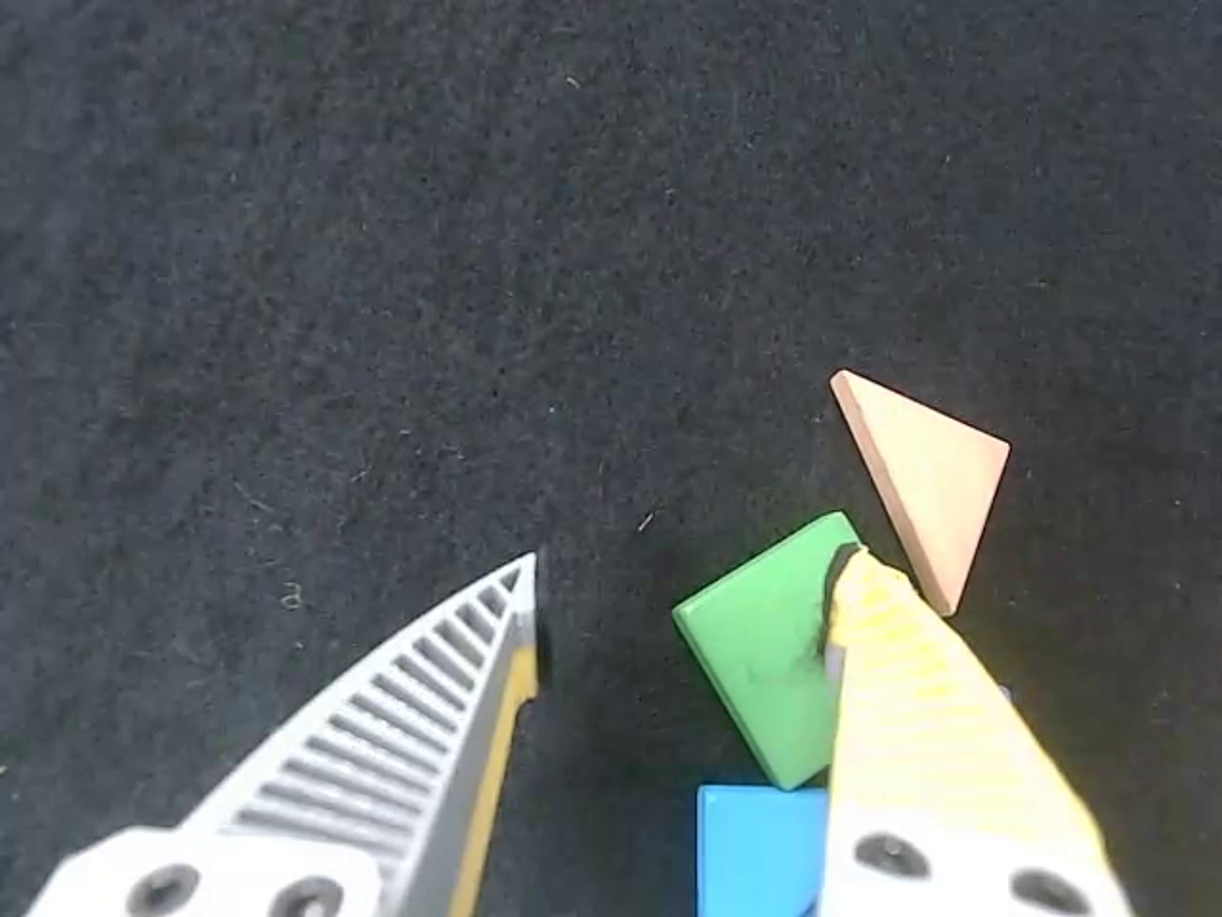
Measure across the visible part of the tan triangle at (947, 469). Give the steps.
True size: about 2.7 cm
Endpoints: (883, 499), (1006, 443)
Size in the image = sqrt((1006 - 883)^2 + (499 - 443)^2) = 135 px
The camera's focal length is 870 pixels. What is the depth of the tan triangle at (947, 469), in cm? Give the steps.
Depth = focal length * true size / size in the image = 870 * 2.7 / 135 = 17.4 cm
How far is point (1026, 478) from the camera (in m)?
0.168
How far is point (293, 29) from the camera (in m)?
0.175
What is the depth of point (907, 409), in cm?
16.7
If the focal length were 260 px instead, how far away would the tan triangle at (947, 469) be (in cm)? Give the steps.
Depth = focal length * true size / size in the image = 260 * 2.7 / 135 = 5.2 cm
